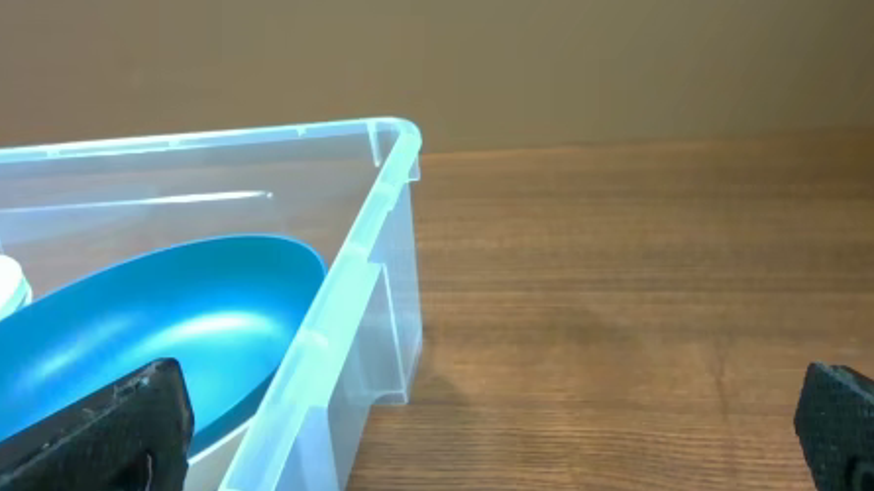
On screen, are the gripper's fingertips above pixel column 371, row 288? Nope.
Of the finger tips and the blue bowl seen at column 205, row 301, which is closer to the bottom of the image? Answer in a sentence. The finger tips are nearer the bottom of the image than the blue bowl seen at column 205, row 301.
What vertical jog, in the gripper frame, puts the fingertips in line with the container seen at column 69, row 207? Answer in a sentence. The TCP, moving up or down in the gripper frame to center on the container seen at column 69, row 207, needs to go 0.121 m down.
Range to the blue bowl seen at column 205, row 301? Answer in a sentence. The image puts the blue bowl seen at column 205, row 301 at a depth of 0.375 m.
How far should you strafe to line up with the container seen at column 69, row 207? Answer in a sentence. For the fingers to line up with the container seen at column 69, row 207, the hand should shift 0.279 m to the left.
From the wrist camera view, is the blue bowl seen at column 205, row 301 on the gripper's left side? Yep.
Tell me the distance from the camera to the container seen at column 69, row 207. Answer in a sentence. The container seen at column 69, row 207 sits 0.397 m from the camera.
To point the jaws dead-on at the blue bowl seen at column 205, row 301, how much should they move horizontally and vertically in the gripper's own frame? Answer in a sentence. The alignment correction needed for the blue bowl seen at column 205, row 301 in the tool frame is 0.182 m to the left and 0.161 m down.
